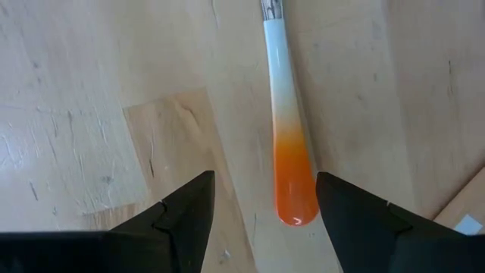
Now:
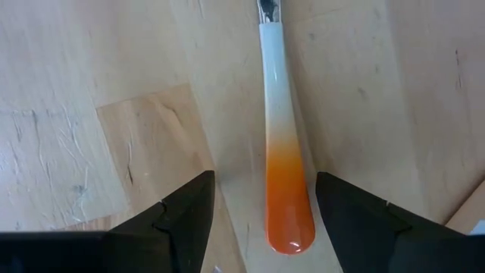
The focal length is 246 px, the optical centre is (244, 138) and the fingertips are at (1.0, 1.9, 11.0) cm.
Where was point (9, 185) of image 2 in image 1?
[47, 176]
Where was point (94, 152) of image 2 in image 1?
[120, 148]
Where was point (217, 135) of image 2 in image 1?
[228, 132]
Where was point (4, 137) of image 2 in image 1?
[43, 134]
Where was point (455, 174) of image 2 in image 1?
[445, 171]
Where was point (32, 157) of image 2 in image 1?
[67, 151]
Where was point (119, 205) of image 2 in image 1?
[141, 194]
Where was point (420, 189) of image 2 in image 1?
[412, 183]
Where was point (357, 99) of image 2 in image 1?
[356, 103]
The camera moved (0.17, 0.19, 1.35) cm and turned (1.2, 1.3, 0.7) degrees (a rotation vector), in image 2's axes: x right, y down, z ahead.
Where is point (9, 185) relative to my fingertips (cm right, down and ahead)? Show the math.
Match in image 1: (47, 176)
Lens distortion: small
Corrected for the turn = (47, 176) rotated by (-1.2, -1.3, -0.7) degrees = (37, 185)
Shift in x = 37 - 9 = 28 px
Pixels from centre = 37 - 244 = -207 px
Depth = (focal length * move right - pixels from centre * move ahead) / shift = (246 * 0.17 - (-207) * 1.35) / 28 = (41.82 - (-279.45)) / 28 = 321.27 / 28 = 11.5 cm
Right of the camera = (x - centre x) * depth / focal length = (9 - 244) * 11.5 / 246 = -11.0 cm
Down from the camera = (y - centre y) * depth / focal length = (185 - 138) * 11.5 / 246 = 2.2 cm
From the fingertips = (right, down, depth) - fingertips = (-11.0, 2.2, 11.5) - (1.0, 1.9, 11.0) = (-12.0, 0.3, 0.5) cm
Would closing now pinch that exact spot? no
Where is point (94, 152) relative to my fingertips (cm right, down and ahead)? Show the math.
Match in image 1: (120, 148)
Lens distortion: small
Corrected for the turn = (120, 148) rotated by (-1.2, -1.3, -0.7) degrees = (113, 155)
Shift in x = 113 - 94 = 19 px
Pixels from centre = 113 - 244 = -131 px
Depth = (focal length * move right - pixels from centre * move ahead) / shift = (246 * 0.17 - (-131) * 1.35) / 19 = (41.82 - (-176.85)) / 19 = 218.67 / 19 = 11.5 cm
Right of the camera = (x - centre x) * depth / focal length = (94 - 244) * 11.5 / 246 = -7.0 cm
Down from the camera = (y - centre y) * depth / focal length = (152 - 138) * 11.5 / 246 = 0.7 cm
From the fingertips = (right, down, depth) - fingertips = (-7.0, 0.7, 11.5) - (1.0, 1.9, 11.0) = (-8.0, -1.2, 0.5) cm
Would closing now pinch that exact spot? no
